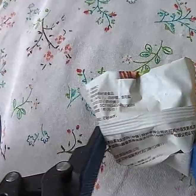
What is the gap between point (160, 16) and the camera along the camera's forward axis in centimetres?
16.6

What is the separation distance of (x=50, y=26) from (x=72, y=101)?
94 mm

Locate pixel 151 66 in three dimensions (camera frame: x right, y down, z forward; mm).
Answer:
(46, -28, 154)

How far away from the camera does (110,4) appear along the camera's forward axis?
18.3 cm

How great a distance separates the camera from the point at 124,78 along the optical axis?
0.365 ft

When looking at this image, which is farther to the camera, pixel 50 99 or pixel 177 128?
pixel 50 99

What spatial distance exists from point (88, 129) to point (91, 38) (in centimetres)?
8.8

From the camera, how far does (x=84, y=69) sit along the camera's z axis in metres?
0.167

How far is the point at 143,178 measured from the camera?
131 mm

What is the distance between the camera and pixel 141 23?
0.550ft

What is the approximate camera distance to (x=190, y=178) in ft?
0.401

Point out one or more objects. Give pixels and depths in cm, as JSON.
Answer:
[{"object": "white snack wrapper", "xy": [146, 109], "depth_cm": 10.2}, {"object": "floral tablecloth", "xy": [98, 49], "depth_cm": 17.0}]

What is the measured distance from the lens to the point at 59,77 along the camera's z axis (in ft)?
0.562

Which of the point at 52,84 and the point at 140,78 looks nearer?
the point at 140,78

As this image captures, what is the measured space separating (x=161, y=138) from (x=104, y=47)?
103 millimetres

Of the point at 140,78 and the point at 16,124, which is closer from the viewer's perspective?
the point at 140,78

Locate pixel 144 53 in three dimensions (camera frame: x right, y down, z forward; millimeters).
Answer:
(42, -41, 158)

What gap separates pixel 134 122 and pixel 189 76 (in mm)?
43
